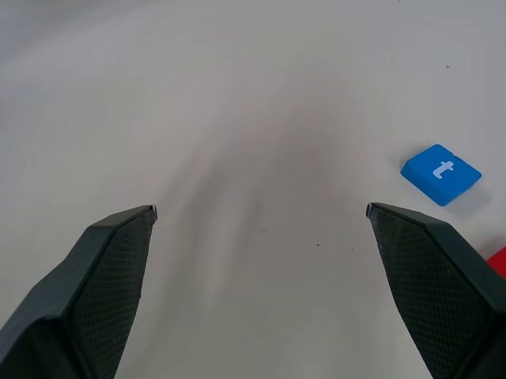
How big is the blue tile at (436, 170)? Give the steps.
Real span ≈ 3.2 cm
Opposite edges: (417, 155), (463, 192)
Apparent span = √((463 - 417)² + (192 - 155)²) = 59 px
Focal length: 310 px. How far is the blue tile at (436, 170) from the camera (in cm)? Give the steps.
Depth = focal length × real span / apparent span = 310 × 3.2 / 59 = 16.8 cm
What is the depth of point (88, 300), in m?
0.060
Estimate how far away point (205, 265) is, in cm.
15.7
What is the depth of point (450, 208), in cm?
17.4
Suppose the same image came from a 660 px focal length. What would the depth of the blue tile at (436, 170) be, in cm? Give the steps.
Depth = focal length × real span / apparent span = 660 × 3.2 / 59 = 35.8 cm
